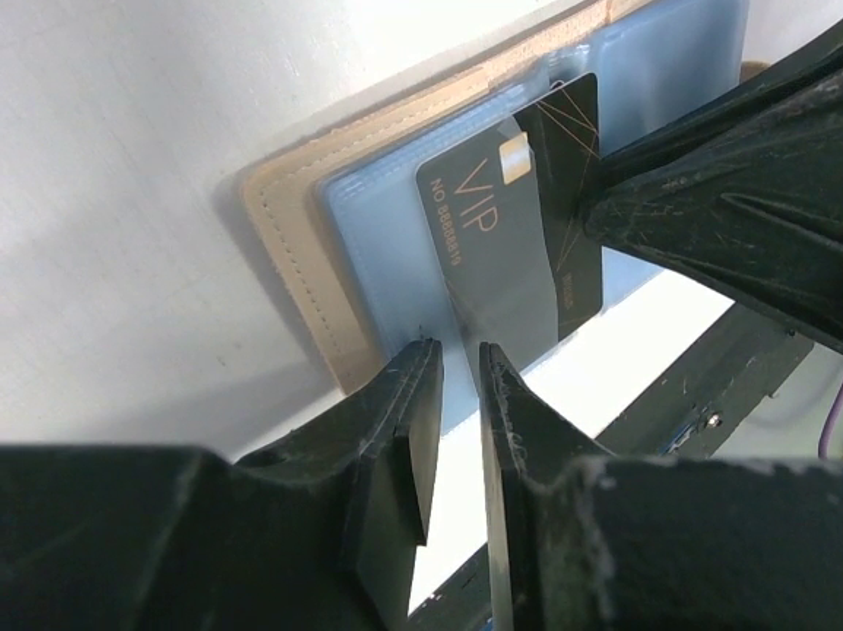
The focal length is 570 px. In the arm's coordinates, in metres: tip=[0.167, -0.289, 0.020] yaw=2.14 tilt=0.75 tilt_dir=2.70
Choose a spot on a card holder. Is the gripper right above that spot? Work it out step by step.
Card holder: at (290, 222)
Going straight down, the gripper lands at: (442, 337)
Offset right in the picture: about -0.034 m
Offset up in the picture: about 0.041 m
Picture right, in the arm's axes = (cos(yaw), sin(yaw)) = (cos(2.14), sin(2.14)) = (-0.539, 0.842)
Picture up, in the arm's axes = (-sin(yaw), cos(yaw)) = (-0.842, -0.539)
Move = offset right * picture right + offset up * picture up = -0.034 * (-0.539, 0.842) + 0.041 * (-0.842, -0.539) = (-0.016, -0.051) m
Goal = tip + move = (0.167, -0.289) + (-0.016, -0.051) = (0.151, -0.340) m
Distance to move = sqrt((-0.016)^2 + (-0.051)^2) = 0.053 m
Lined up (within 0.02 m)? 0.053 >= 0.02, so no
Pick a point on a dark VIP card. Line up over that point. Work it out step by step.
Dark VIP card: at (520, 266)
Going straight down, the gripper lands at: (442, 337)
Offset right in the picture: about 0.026 m
Offset up in the picture: about 0.014 m
Picture right, in the arm's axes = (cos(yaw), sin(yaw)) = (cos(2.14), sin(2.14)) = (-0.539, 0.842)
Picture up, in the arm's axes = (-sin(yaw), cos(yaw)) = (-0.842, -0.539)
Move = offset right * picture right + offset up * picture up = 0.026 * (-0.539, 0.842) + 0.014 * (-0.842, -0.539) = (-0.026, 0.014) m
Goal = tip + move = (0.167, -0.289) + (-0.026, 0.014) = (0.141, -0.275) m
Distance to move = sqrt((-0.026)^2 + 0.014^2) = 0.030 m
Lined up already (within 0.02 m)? 0.030 >= 0.02, so no
